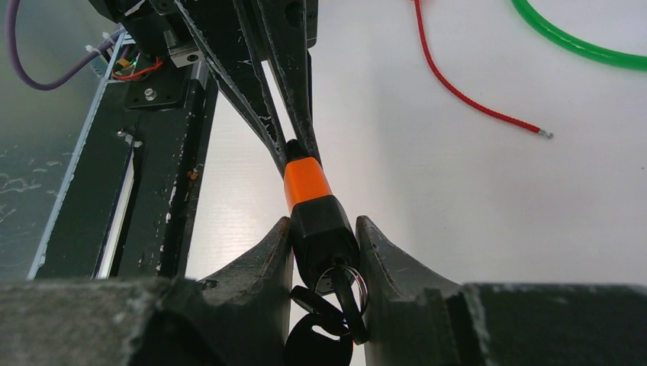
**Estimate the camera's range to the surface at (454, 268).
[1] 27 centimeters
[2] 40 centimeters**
[1] 27 centimeters

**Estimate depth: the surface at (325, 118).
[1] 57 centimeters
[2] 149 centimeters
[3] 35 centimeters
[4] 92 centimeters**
[3] 35 centimeters

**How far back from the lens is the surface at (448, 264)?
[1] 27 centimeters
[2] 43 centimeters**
[1] 27 centimeters

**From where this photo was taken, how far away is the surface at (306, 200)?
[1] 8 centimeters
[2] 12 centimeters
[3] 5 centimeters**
[2] 12 centimeters

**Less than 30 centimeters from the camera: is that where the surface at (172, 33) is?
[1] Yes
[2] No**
[1] Yes

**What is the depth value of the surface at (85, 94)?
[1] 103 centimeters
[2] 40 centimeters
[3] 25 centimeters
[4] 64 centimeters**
[2] 40 centimeters

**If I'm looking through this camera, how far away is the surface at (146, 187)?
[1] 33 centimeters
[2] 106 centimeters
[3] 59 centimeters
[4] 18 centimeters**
[1] 33 centimeters

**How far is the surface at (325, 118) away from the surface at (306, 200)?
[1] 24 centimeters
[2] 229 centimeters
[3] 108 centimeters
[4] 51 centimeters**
[1] 24 centimeters

